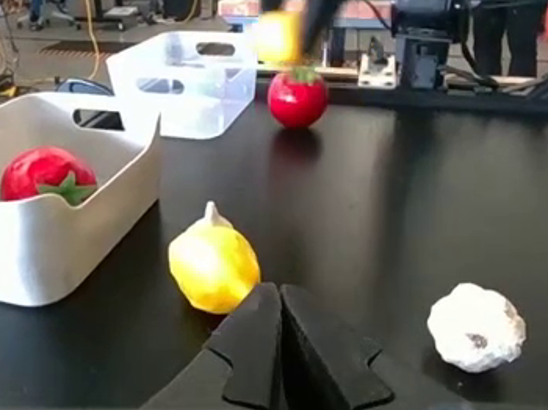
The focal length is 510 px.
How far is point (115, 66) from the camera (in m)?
0.554
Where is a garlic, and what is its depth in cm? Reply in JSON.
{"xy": [475, 321], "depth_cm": 25.8}
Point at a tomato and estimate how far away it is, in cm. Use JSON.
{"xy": [47, 171], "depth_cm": 36.4}
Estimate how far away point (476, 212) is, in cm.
41.8
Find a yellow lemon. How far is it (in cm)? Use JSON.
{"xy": [281, 24], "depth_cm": 45.1}
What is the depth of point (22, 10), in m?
4.041
